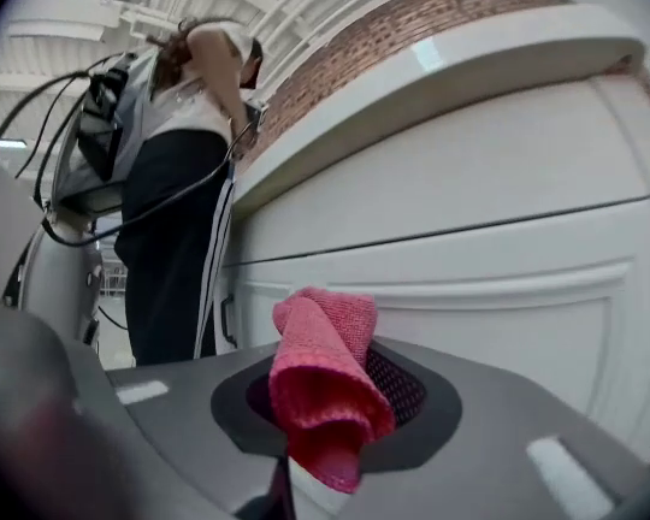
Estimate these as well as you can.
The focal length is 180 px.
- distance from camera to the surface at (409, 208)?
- Somewhere near 0.127 m.
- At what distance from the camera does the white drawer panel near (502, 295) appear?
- It's roughly 0.082 m from the lens.
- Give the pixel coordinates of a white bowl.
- I can't spot any white bowl.
